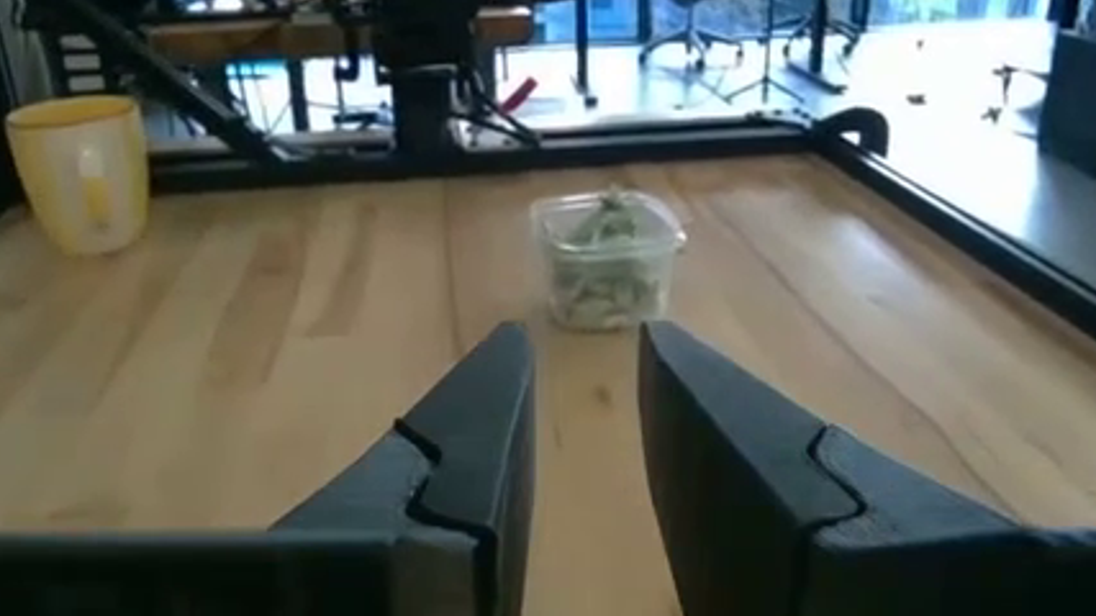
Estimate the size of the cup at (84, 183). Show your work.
Real size ≈ 11.8 cm
Edges: (69, 100), (97, 254)
Size in pixels = √((97 − 69)² + (254 − 100)²) = 157 px
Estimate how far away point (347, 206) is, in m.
0.695
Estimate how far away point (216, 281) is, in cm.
56.6
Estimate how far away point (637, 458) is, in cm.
37.6
